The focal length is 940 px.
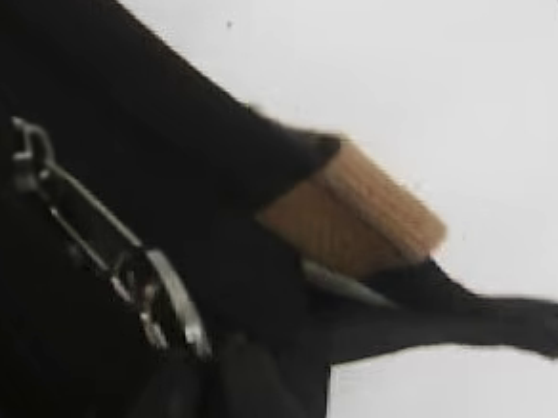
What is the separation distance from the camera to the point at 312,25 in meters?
0.380

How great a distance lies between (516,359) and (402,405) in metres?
0.057

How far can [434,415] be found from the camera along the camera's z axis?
36.6 centimetres

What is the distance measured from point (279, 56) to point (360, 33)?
39mm

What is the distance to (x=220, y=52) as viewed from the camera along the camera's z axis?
14.23 inches

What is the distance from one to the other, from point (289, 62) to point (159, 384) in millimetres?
279

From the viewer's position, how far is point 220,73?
36.0 cm

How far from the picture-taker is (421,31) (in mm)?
401

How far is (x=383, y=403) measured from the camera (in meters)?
0.358

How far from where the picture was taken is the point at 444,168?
391 mm

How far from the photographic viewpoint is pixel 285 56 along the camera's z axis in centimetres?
37.3

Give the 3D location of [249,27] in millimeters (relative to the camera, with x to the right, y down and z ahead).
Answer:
(-12, -71, 369)

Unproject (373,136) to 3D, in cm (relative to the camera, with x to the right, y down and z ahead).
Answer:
(3.8, -2.9, 38.1)

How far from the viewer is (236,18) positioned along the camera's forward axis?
0.367 m

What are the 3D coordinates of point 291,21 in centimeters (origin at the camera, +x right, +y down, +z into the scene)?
(0.5, -7.5, 37.7)
